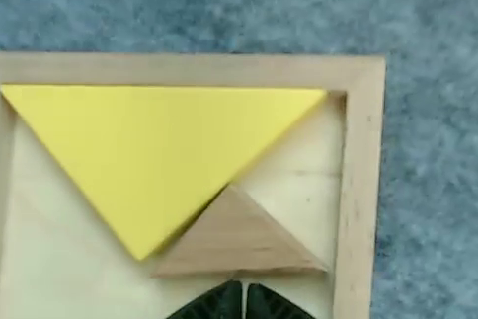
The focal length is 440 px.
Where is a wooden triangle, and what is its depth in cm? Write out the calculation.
Pixel: (238, 239)
Opposite edges: (237, 188), (240, 271)
Apparent size = √((240 − 237)² + (271 − 188)²) = 83 px
Physical size ≈ 2.3 cm
Distance from the camera = focal length × physical size ÷ apparent size = 440 × 2.3 ÷ 83 = 12.2 cm
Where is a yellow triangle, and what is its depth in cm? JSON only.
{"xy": [150, 140], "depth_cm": 12.3}
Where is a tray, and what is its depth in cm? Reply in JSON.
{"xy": [362, 170], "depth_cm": 11.6}
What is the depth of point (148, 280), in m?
0.129
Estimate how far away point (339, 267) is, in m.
0.116
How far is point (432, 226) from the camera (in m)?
0.120
